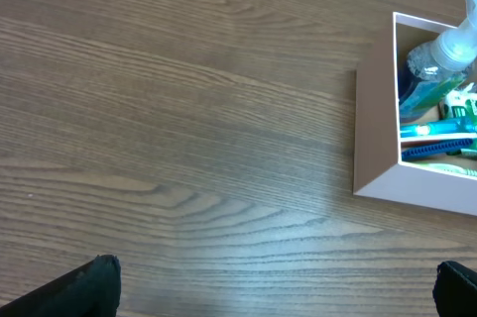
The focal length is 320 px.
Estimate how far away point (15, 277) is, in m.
0.283
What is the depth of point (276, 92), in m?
0.408
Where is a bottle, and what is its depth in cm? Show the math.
Position in the image: (438, 66)
Opposite edges: (428, 43), (469, 74)
Apparent size = √((469 - 428)² + (74 - 43)²) = 51 px
Actual size ≈ 5.4 cm
Depth = focal length · actual size / apparent size = 320 · 5.4 / 51 = 33.9 cm
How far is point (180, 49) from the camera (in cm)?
40.7
